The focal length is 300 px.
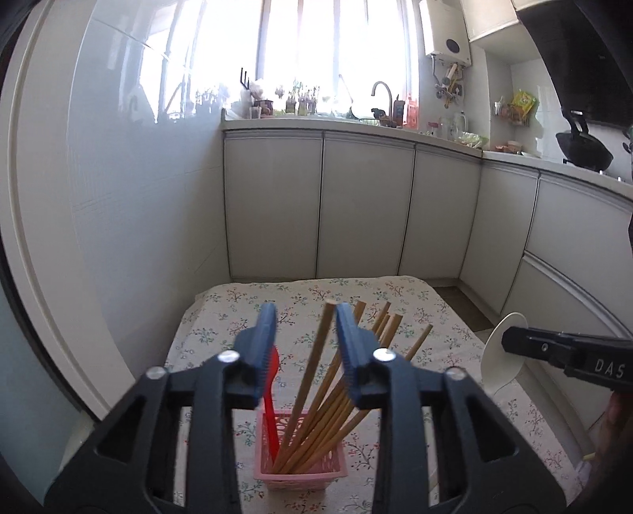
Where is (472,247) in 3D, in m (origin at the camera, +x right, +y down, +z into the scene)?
(0.838, -0.007, 1.015)

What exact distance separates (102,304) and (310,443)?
1.141 ft

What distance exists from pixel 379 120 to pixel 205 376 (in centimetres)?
142.1

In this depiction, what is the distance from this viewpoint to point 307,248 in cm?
102.1

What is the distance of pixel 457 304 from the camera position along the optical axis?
103.0cm

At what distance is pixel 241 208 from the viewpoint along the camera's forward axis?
3.114ft

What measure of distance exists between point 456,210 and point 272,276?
0.914 metres

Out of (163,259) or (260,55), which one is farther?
(260,55)

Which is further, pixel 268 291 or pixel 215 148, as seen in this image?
pixel 215 148

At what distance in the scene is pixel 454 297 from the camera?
42.59 inches

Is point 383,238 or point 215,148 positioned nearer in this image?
point 215,148

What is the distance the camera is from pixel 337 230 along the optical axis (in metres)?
0.998

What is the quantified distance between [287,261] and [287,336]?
620 mm

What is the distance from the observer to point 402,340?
424mm

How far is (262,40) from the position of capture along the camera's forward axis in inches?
45.37

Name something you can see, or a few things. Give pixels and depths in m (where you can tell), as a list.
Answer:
- pink basket [301, 471]
- red spoon [270, 422]: 0.184 m
- wooden chopstick [308, 370]
- white spoon [501, 356]: 0.117 m

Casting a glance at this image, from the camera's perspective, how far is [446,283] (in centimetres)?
114.3

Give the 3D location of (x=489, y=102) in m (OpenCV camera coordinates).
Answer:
(1.136, -0.899, 0.975)
